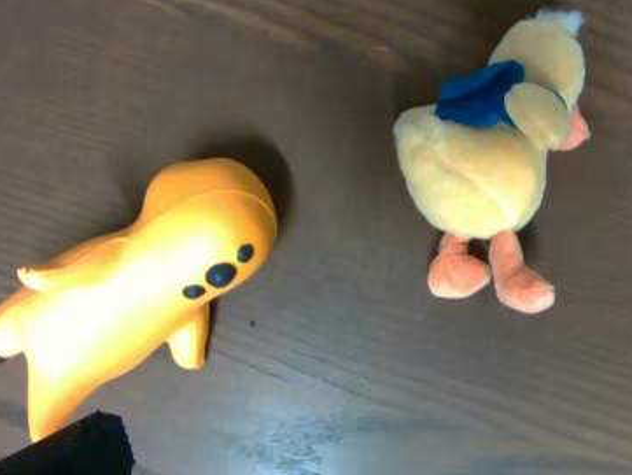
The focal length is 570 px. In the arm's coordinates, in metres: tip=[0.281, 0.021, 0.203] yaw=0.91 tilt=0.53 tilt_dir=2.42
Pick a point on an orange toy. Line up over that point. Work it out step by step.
Orange toy: at (114, 302)
Where the gripper would land: (373, 334)
Offset right in the picture: about -0.112 m
Offset up in the picture: about 0.019 m
Picture right, in the arm's axes = (cos(yaw), sin(yaw)) = (cos(0.91), sin(0.91)) = (0.614, 0.790)
Picture up, in the arm's axes = (-sin(yaw), cos(yaw)) = (-0.790, 0.614)
Move = offset right * picture right + offset up * picture up = -0.112 * (0.614, 0.790) + 0.019 * (-0.790, 0.614) = (-0.084, -0.077) m
Goal = tip + move = (0.281, 0.021) + (-0.084, -0.077) = (0.197, -0.056) m
Length of the move = sqrt((-0.084)^2 + (-0.077)^2) = 0.114 m
Already lined up (within 0.02 m)? 0.114 >= 0.02, so no
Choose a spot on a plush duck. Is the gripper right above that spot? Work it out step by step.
Plush duck: at (477, 141)
Where the gripper would land: (373, 334)
Offset right in the picture: about 0.046 m
Offset up in the picture: about 0.091 m
Picture right, in the arm's axes = (cos(yaw), sin(yaw)) = (cos(0.91), sin(0.91)) = (0.614, 0.790)
Picture up, in the arm's axes = (-sin(yaw), cos(yaw)) = (-0.790, 0.614)
Move = offset right * picture right + offset up * picture up = 0.046 * (0.614, 0.790) + 0.091 * (-0.790, 0.614) = (-0.044, 0.092) m
Goal = tip + move = (0.281, 0.021) + (-0.044, 0.092) = (0.237, 0.113) m
Length of the move = sqrt((-0.044)^2 + 0.092^2) = 0.102 m
Lined up (within 0.02 m)? 0.102 >= 0.02, so no
